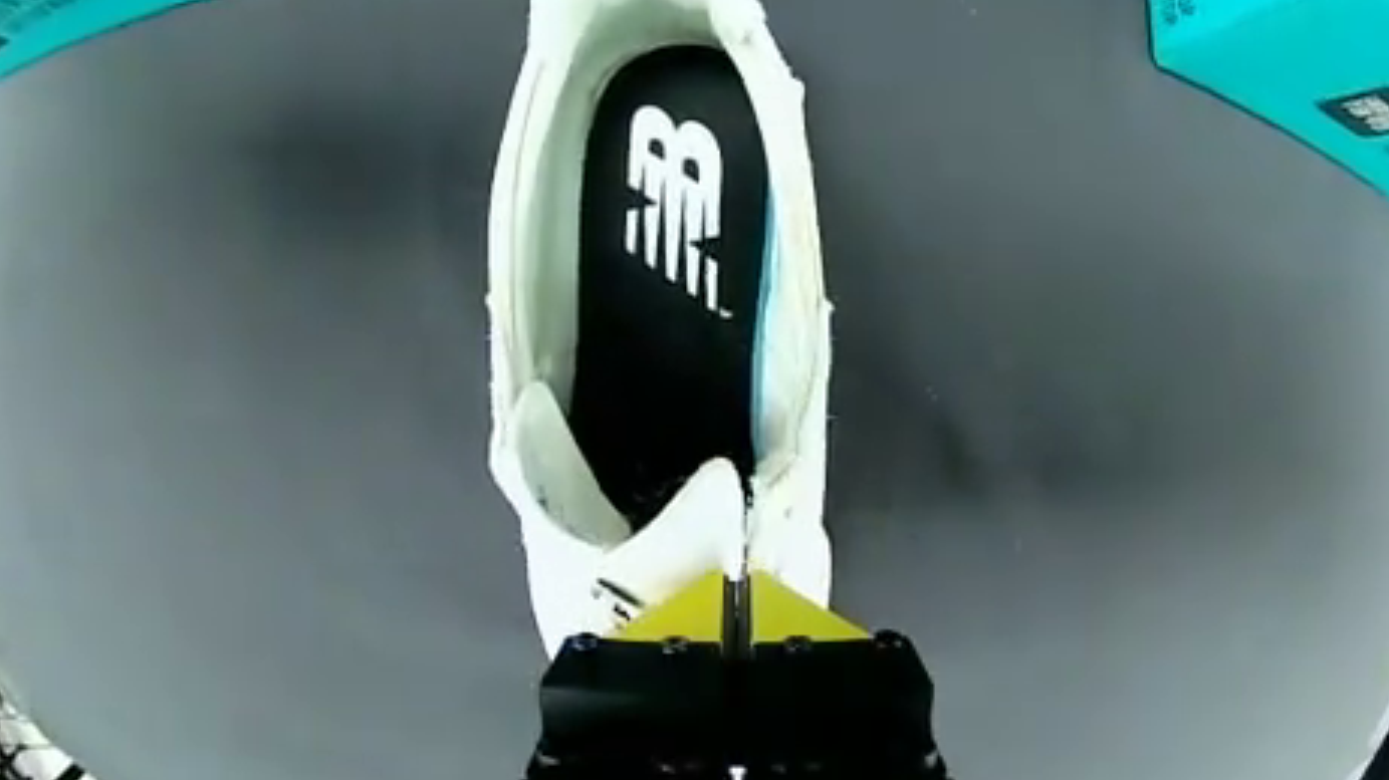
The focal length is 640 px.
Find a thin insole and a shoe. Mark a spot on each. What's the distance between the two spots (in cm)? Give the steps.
Thin insole: pixel (676, 158), depth ≈ 18.1 cm
Shoe: pixel (661, 320), depth ≈ 19.0 cm
Offset across the image ≈ 4.8 cm
Depth offset = 19.0 − 18.1 = 0.9 cm
Total distance = √(offset across the image² + depth offset²) = √(4.8² + 0.9²) = 4.9 cm
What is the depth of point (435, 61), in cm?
21.2
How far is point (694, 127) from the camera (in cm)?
17.8
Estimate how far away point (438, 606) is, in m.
0.235
